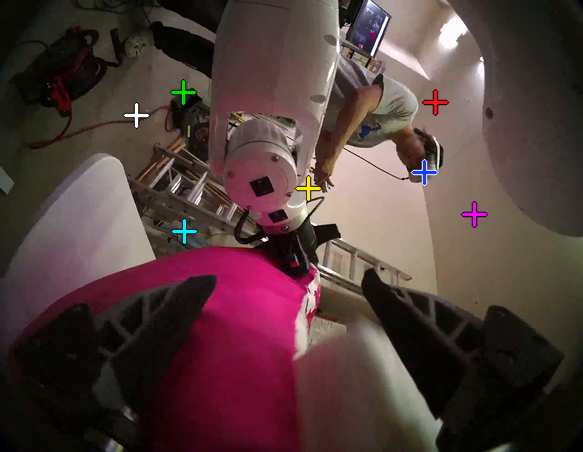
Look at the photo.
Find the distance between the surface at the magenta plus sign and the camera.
2.28 meters or so.

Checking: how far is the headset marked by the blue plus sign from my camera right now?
I'd estimate 1.06 meters.

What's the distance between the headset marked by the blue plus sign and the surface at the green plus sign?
Around 1.82 meters.

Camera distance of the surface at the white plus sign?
The camera is 1.23 meters from the surface at the white plus sign.

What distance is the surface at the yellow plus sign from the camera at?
2.47 meters, roughly.

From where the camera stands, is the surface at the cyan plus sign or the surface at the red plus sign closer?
The surface at the cyan plus sign, it seems.

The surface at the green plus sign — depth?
Close to 1.65 meters.

